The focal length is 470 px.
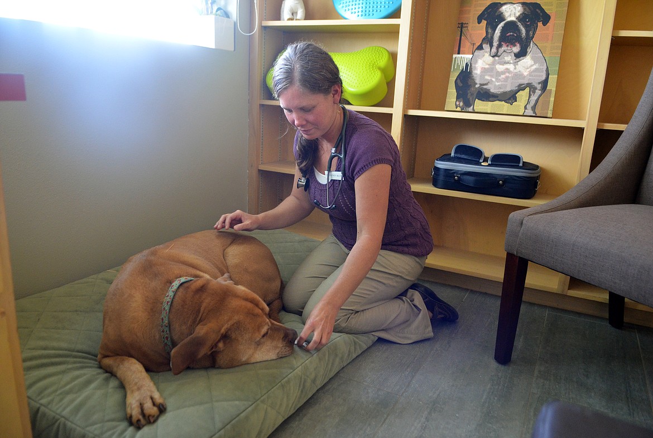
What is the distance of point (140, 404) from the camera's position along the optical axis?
1.22m

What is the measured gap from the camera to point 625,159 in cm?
185

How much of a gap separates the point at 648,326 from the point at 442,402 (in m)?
1.24

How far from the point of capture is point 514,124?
252cm

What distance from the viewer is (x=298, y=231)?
116 inches

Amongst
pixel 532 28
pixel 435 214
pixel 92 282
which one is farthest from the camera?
pixel 435 214

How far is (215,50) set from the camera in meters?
2.52

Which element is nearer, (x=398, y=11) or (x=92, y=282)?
(x=92, y=282)

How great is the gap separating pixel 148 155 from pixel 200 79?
520 mm

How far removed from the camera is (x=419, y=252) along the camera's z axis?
192 centimetres

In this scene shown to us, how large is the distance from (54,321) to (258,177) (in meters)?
1.52

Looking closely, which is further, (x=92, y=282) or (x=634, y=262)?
(x=92, y=282)

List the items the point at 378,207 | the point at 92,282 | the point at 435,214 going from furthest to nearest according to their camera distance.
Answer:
the point at 435,214
the point at 92,282
the point at 378,207

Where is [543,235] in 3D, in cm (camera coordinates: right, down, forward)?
(71, 6, 155)

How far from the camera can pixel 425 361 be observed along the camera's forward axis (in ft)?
5.80

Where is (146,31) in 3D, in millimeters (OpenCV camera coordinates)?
(-859, -897, 2260)

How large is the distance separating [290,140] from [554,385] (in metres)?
2.12

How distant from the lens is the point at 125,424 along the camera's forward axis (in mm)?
1184

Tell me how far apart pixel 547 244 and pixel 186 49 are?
187 cm

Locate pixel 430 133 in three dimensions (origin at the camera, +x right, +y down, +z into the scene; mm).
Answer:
(595, -492, 2719)

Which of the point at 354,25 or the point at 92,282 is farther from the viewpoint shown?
the point at 354,25

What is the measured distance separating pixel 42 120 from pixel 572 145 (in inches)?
94.4

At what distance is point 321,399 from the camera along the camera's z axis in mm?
1510
